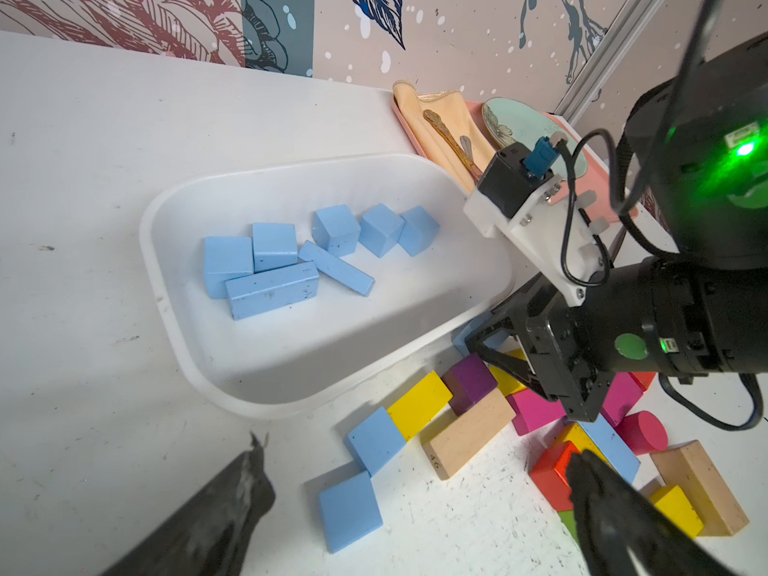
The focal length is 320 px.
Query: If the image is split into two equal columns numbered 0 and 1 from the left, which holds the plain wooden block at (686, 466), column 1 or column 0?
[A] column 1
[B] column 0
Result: A
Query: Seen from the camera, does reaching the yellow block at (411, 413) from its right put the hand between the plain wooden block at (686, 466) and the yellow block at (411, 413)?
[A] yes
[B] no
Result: A
